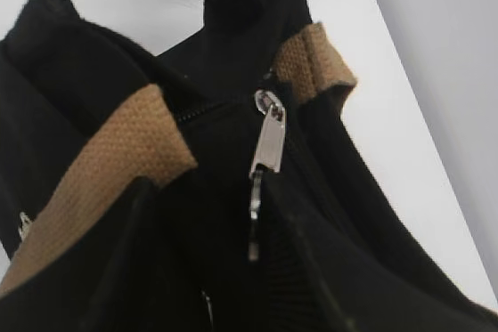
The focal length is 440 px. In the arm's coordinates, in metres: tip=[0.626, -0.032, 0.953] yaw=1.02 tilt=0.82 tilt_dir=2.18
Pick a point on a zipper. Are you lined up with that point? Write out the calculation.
Zipper: pixel (222, 106)
Going straight down, the gripper lands at: (210, 212)
Offset right in the picture ≈ -0.001 m
Offset up in the picture ≈ 0.028 m
Picture right, in the arm's axes = (cos(yaw), sin(yaw)) = (cos(1.02), sin(1.02)) = (0.523, 0.852)
Picture up, in the arm's axes = (-sin(yaw), cos(yaw)) = (-0.852, 0.523)
Move = offset right × picture right + offset up × picture up = -0.001 × (0.523, 0.852) + 0.028 × (-0.852, 0.523) = (-0.024, 0.014) m
Target = tip + move = (0.626, -0.032) + (-0.024, 0.014) = (0.602, -0.018) m
Distance to move = √((-0.024)² + 0.014²) = 0.028 m
Lined up (within 0.02 m)? 0.028 ≥ 0.02, so no
